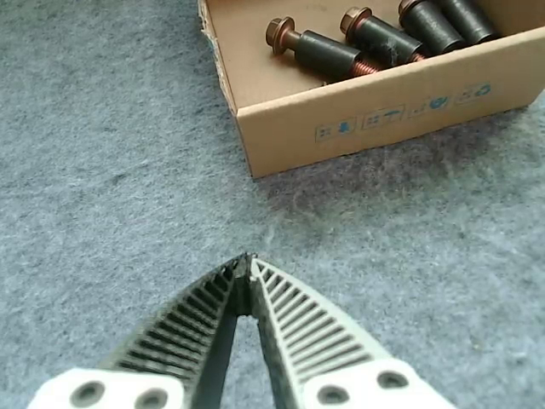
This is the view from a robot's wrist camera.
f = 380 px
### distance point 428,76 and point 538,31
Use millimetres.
about 47 mm

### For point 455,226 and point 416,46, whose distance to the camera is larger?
point 416,46

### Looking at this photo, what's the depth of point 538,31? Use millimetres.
about 153 mm

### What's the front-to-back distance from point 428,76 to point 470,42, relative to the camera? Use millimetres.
about 49 mm

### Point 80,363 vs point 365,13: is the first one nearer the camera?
yes

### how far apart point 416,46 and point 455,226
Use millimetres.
about 96 mm

